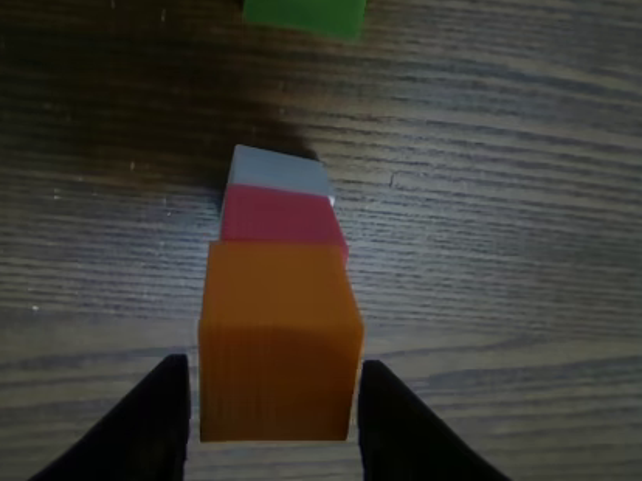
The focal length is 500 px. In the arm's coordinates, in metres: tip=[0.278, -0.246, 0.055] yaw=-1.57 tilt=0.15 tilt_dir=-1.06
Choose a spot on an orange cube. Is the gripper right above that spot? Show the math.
Orange cube: at (279, 326)
Where the gripper would land: (267, 388)
Error right in the image ≈ 0.002 m
Error up in the image ≈ 0.022 m
Image right, in the arm's axes = (cos(yaw), sin(yaw)) = (cos(-1.57), sin(-1.57)) = (0.001, -1.000)
Image up, in the arm's axes = (-sin(yaw), cos(yaw)) = (1.000, 0.001)
Move = error right × image right + error up × image up = 0.002 × (0.001, -1.000) + 0.022 × (1.000, 0.001) = (0.022, -0.002) m
Goal = tip + move = (0.278, -0.246) + (0.022, -0.002) = (0.300, -0.248) m
Distance to move = √(0.022² + (-0.002)²) = 0.022 m
Lined up (within 0.02 m)? 0.022 ≥ 0.02, so no
